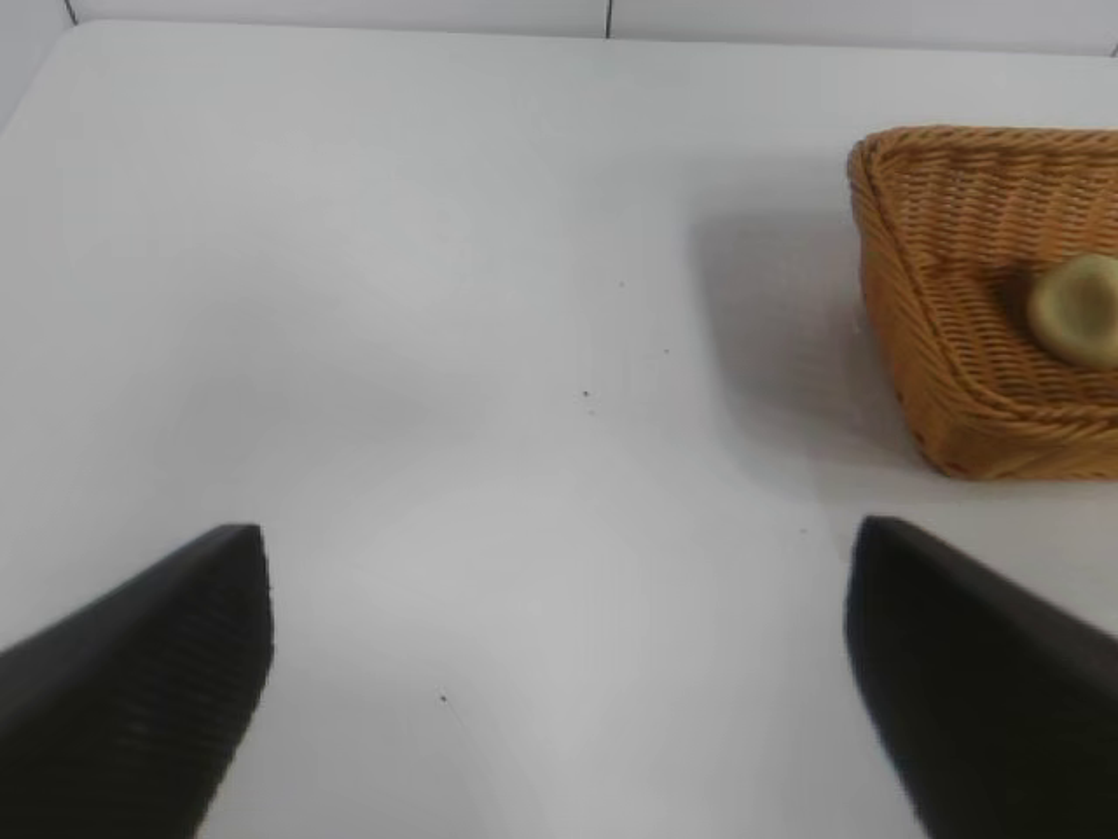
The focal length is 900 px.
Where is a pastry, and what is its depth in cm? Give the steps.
Position in the image: (1075, 312)
Endpoints: (1071, 259), (1071, 362)
Size in the image = 362 - 259 = 103 px
Real size: about 5.4 cm
Distance = focal length * real size / size in the image = 900 * 5.4 / 103 = 47.2 cm
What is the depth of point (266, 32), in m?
0.65
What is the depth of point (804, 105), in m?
0.63
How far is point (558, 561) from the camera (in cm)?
39.9
